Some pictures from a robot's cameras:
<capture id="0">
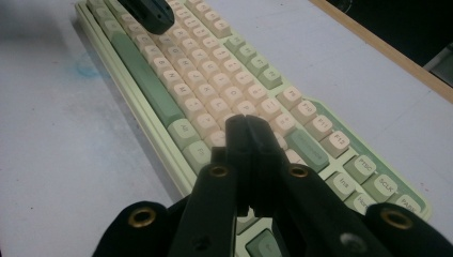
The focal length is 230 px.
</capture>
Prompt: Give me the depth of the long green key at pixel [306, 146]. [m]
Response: About 0.184 m from the camera.

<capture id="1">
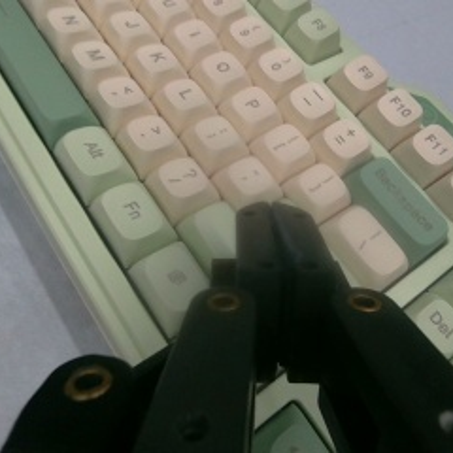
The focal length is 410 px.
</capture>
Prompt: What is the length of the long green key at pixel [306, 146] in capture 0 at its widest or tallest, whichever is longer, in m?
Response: My estimate is 0.036 m.

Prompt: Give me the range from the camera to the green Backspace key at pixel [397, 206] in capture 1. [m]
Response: That's 0.132 m.

